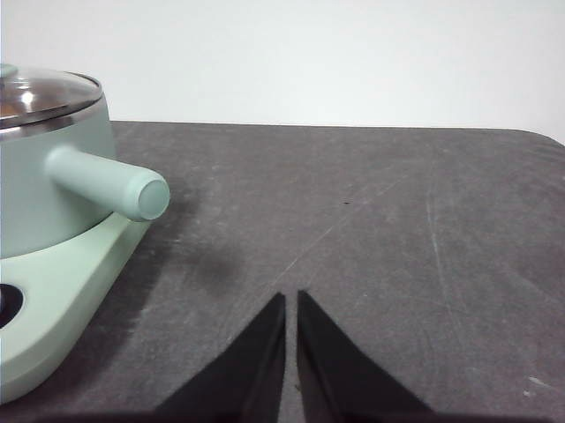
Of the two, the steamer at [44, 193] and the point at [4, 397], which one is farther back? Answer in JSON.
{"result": "steamer at [44, 193]"}
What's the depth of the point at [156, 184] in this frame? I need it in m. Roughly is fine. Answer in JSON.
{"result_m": 0.23}
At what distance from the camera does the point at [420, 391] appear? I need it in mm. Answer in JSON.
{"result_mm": 249}
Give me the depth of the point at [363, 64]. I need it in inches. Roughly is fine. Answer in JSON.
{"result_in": 26}
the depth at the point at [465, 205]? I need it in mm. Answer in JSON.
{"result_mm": 463}
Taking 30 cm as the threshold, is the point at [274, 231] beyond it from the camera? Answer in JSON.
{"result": true}
